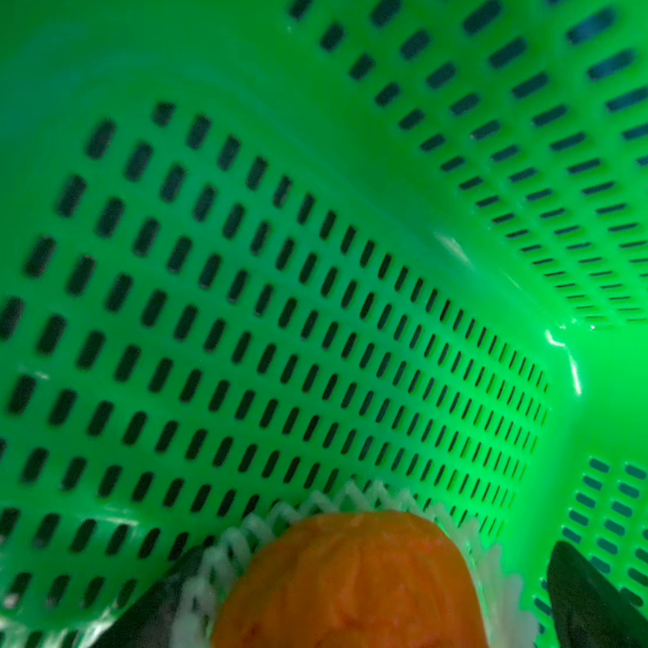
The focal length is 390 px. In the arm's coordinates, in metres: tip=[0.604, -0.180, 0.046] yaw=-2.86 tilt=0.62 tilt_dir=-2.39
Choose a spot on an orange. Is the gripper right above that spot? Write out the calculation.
Orange: pixel (358, 581)
Spot straight below the gripper: (380, 545)
Gap right in the picture ≈ -0.011 m
Gap up in the picture ≈ 0.003 m
Picture right, in the arm's axes = (cos(yaw), sin(yaw)) = (cos(-2.86), sin(-2.86)) = (-0.961, -0.278)
Picture up, in the arm's axes = (-sin(yaw), cos(yaw)) = (0.278, -0.961)
Move = gap right × picture right + gap up × picture up = -0.011 × (-0.961, -0.278) + 0.003 × (0.278, -0.961) = (0.011, 0.000) m
Goal = tip + move = (0.604, -0.180) + (0.011, 0.000) = (0.615, -0.180) m
Length of the move = √(0.011² + 0.000²) = 0.011 m
Lined up (within 0.02 m)? 0.011 < 0.02, so yes
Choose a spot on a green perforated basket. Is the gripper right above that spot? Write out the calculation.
Green perforated basket: pixel (493, 230)
Spot straight below the gripper: (380, 545)
Gap right in the picture ≈ 0.047 m
Gap up in the picture ≈ 0.071 m
Picture right, in the arm's axes = (cos(yaw), sin(yaw)) = (cos(-2.86), sin(-2.86)) = (-0.961, -0.278)
Picture up, in the arm's axes = (-sin(yaw), cos(yaw)) = (0.278, -0.961)
Move = gap right × picture right + gap up × picture up = 0.047 × (-0.961, -0.278) + 0.071 × (0.278, -0.961) = (-0.025, -0.081) m
Goal = tip + move = (0.604, -0.180) + (-0.025, -0.081) = (0.579, -0.261) m
Length of the move = √((-0.025)² + (-0.081)²) = 0.085 m
Lined up (within 0.02 m)? 0.085 ≥ 0.02, so no
